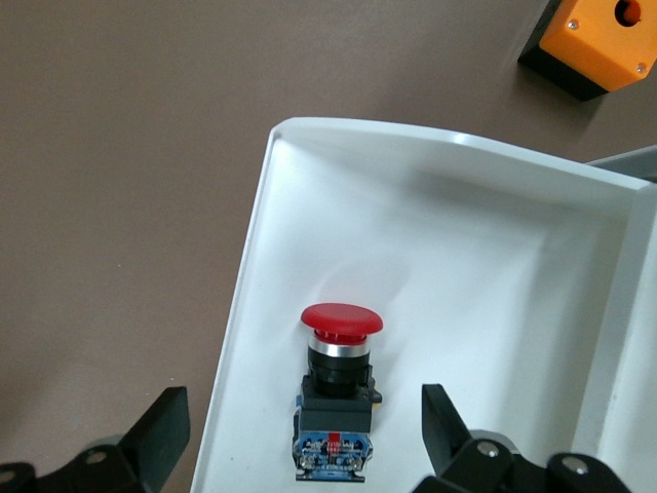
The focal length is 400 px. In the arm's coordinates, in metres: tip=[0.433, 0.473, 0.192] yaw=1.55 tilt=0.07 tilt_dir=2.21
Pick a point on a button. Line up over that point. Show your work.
Button: at (338, 395)
Where the gripper would land: (304, 367)
Error right in the picture ≈ 0.015 m
Error up in the picture ≈ -0.010 m
Picture right, in the arm's axes = (cos(yaw), sin(yaw)) = (cos(1.55), sin(1.55)) = (0.021, 1.000)
Picture up, in the arm's axes = (-sin(yaw), cos(yaw)) = (-1.000, 0.021)
Move = error right × picture right + error up × picture up = 0.015 × (0.021, 1.000) + (-0.010) × (-1.000, 0.021) = (0.010, 0.015) m
Target = tip + move = (0.433, 0.473) + (0.010, 0.015) = (0.443, 0.488) m
Distance to move = √(0.010² + 0.015²) = 0.018 m
Lined up before moving (within 0.02 m)? 0.018 < 0.02, so yes
